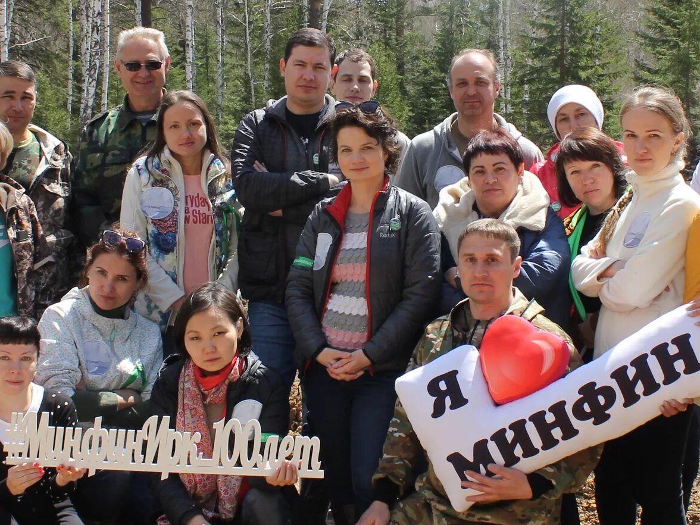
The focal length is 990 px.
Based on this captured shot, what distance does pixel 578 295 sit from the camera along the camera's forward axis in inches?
169

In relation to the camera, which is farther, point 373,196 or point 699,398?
point 373,196

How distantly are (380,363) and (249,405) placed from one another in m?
0.60

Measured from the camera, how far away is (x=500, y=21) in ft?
105

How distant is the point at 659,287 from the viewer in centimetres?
382

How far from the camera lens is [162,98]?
5.10 m

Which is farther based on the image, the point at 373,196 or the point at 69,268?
the point at 69,268

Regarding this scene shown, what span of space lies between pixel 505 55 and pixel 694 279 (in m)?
28.0

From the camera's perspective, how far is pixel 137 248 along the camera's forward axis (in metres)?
4.46

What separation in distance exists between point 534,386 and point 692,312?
0.63 meters

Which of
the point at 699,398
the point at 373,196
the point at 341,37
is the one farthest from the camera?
the point at 341,37

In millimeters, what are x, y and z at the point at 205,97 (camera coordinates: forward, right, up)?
(30481, -4526, 5184)

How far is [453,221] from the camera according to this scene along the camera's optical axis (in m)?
4.52

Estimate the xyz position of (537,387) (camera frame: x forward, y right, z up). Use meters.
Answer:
(3.72, 0.69, -0.45)

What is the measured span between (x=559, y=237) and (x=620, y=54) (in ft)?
76.3

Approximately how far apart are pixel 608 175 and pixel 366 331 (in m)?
1.25

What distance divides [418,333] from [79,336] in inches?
60.1

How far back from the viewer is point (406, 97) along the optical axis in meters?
26.1

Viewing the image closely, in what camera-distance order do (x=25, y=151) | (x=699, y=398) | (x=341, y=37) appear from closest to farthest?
(x=699, y=398)
(x=25, y=151)
(x=341, y=37)

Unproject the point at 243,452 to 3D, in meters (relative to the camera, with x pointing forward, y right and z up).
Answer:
(3.88, -0.41, -0.72)

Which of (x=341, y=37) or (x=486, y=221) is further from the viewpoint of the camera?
(x=341, y=37)

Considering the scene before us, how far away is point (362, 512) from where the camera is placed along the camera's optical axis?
15.2 ft

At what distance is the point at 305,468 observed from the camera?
152 inches
